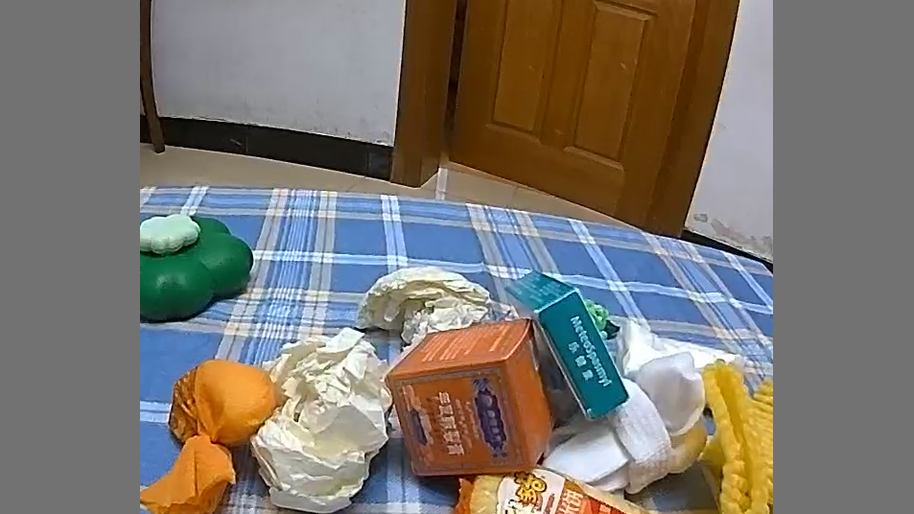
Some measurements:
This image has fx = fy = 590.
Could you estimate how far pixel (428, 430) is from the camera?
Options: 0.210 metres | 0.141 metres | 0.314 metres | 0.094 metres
0.210 metres
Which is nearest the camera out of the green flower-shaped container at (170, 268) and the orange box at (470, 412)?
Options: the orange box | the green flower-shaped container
the orange box
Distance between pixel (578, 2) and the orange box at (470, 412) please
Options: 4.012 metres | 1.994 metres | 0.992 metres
1.994 metres
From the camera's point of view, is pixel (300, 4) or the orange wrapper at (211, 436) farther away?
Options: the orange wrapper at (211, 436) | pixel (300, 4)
pixel (300, 4)
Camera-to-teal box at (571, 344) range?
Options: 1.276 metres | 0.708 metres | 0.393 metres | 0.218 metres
0.218 metres
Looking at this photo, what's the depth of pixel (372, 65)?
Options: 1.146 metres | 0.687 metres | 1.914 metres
1.914 metres
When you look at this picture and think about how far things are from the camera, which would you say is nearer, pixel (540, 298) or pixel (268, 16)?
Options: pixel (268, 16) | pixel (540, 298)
pixel (540, 298)
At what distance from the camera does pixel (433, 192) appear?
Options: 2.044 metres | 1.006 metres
2.044 metres
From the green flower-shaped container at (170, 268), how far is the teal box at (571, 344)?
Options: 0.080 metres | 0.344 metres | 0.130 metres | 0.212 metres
0.212 metres
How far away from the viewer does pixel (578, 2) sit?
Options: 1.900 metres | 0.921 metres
1.900 metres
